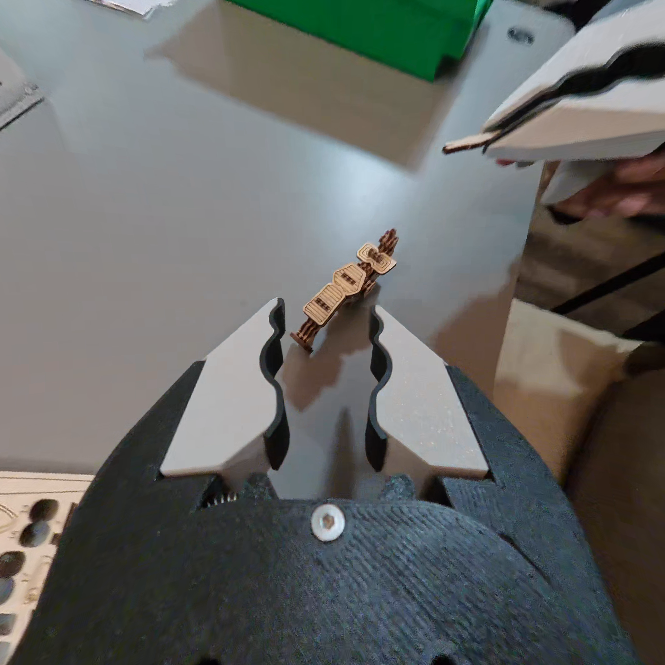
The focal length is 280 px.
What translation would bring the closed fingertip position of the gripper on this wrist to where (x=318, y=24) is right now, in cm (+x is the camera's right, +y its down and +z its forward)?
(-1.5, -31.1, 14.2)

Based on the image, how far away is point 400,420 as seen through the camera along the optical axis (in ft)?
0.242

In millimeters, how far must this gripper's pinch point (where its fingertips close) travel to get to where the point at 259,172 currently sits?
156

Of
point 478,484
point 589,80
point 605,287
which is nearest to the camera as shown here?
point 478,484

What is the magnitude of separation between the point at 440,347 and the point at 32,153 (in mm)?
346

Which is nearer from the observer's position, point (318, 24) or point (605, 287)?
point (318, 24)

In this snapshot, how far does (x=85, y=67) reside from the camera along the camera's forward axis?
25.6 centimetres

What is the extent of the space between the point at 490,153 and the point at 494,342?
0.125m

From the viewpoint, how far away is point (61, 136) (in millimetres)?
227

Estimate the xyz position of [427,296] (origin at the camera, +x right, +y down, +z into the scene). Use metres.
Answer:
(0.071, -0.027, 0.207)

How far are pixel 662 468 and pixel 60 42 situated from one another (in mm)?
598

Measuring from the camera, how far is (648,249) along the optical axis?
3.967 feet

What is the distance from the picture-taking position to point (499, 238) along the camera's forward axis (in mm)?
232

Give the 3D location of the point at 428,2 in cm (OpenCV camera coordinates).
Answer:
(8.4, -28.8, 24.4)

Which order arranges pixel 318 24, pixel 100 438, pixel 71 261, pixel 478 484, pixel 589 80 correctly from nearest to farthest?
pixel 478 484 → pixel 589 80 → pixel 100 438 → pixel 71 261 → pixel 318 24

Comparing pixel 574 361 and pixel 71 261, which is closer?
pixel 71 261

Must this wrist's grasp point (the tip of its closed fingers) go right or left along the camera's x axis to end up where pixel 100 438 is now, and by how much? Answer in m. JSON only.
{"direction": "left", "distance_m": 0.131}

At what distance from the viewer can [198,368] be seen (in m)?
0.091

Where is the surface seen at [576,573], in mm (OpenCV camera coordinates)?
(41, 41, 47)

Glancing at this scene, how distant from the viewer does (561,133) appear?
11.1 centimetres

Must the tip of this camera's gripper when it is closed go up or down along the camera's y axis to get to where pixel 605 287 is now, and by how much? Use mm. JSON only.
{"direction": "up", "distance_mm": 91}

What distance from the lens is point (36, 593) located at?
0.126 m

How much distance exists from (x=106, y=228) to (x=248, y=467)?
226 millimetres

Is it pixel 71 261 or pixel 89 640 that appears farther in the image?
pixel 71 261

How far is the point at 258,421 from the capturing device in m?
0.073

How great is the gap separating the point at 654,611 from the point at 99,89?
53.9cm

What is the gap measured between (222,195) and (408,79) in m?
0.242
